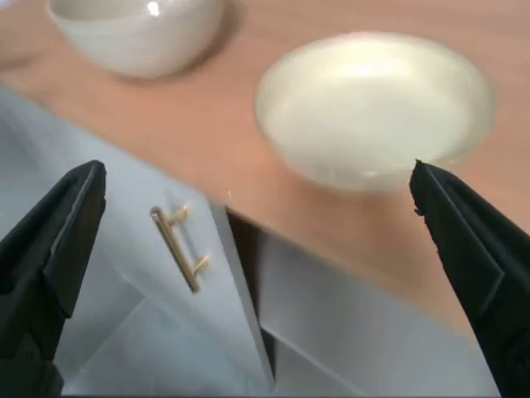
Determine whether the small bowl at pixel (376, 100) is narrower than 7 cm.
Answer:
no
